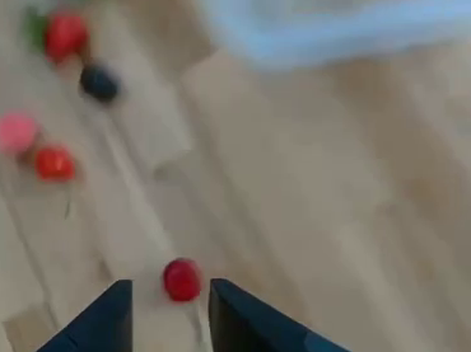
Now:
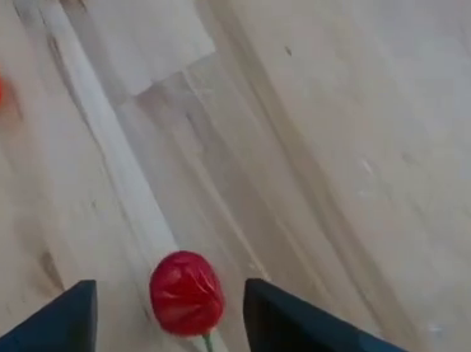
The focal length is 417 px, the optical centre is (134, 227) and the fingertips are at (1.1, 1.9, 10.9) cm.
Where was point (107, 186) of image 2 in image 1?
[136, 223]
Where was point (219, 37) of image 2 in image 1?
[195, 140]
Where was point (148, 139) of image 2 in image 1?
[160, 198]
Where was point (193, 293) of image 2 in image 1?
[187, 280]
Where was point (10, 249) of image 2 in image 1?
[81, 261]
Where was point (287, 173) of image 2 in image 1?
[233, 215]
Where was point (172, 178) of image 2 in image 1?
[173, 218]
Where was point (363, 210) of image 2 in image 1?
[273, 234]
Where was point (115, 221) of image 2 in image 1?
[141, 242]
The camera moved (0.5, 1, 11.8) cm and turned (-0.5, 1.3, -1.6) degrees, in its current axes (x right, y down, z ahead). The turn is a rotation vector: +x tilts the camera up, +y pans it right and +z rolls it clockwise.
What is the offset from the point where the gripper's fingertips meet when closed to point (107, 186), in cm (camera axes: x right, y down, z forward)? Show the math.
In image 1: (136, 223)
Lens distortion: small
Without the rotation = (136, 223) rotated by (0.5, -1.3, 1.6) degrees = (127, 219)
Disparity in y = 219 − 186 = 33 px
Pixels from centre = 219 − 227 = -8 px
Depth = (focal length × move down − pixels from centre × move ahead) ÷ disparity = (417 × 1 − (-8) × 11.8) ÷ 33 = (417 − (-94.4)) ÷ 33 = 511.4 ÷ 33 = 15.5 cm
Right of the camera = (x − centre x) × depth ÷ focal length = (107 − 134) × 15.5 ÷ 417 = -1.0 cm
Down from the camera = (y − centre y) × depth ÷ focal length = (186 − 227) × 15.5 ÷ 417 = -1.5 cm
From the fingertips = (right, down, depth) − fingertips = (-1.0, -1.5, 15.5) − (1.1, 1.9, 10.9) = (-2.1, -3.4, 4.6) cm
Is that point where the fingertips would close? no
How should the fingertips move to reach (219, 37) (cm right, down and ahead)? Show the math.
In image 1: (195, 140)
Lens distortion: small
Without the rotation = (195, 140) rotated by (0.5, -1.3, 1.6) degrees = (188, 138)
Disparity in y = 138 − 37 = 101 px
Pixels from centre = 138 − 227 = -89 px
Depth = (focal length × move down − pixels from centre × move ahead) ÷ disparity = (417 × 1 − (-89) × 11.8) ÷ 101 = (417 − (-1050.2)) ÷ 101 = 1467.2 ÷ 101 = 14.5 cm
Right of the camera = (x − centre x) × depth ÷ focal length = (219 − 134) × 14.5 ÷ 417 = 3.0 cm
Down from the camera = (y − centre y) × depth ÷ focal length = (37 − 227) × 14.5 ÷ 417 = -6.6 cm
From the fingertips = (right, down, depth) − fingertips = (3.0, -6.6, 14.5) − (1.1, 1.9, 10.9) = (1.9, -8.5, 3.6) cm
Is that point where the fingertips would close? no
